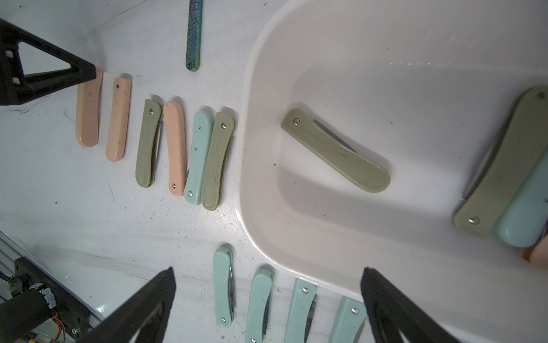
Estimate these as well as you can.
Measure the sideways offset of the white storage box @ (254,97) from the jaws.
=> 1.0 centimeters to the left.
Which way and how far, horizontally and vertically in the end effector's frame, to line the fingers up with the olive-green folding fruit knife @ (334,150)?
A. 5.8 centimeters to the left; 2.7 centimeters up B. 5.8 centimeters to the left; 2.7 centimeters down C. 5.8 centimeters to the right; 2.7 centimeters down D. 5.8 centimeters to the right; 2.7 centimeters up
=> D
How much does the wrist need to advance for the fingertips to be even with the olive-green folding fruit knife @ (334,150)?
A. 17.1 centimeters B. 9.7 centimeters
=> B
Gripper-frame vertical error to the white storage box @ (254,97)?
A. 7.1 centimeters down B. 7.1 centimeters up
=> B
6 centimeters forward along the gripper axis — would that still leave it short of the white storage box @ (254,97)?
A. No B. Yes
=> B
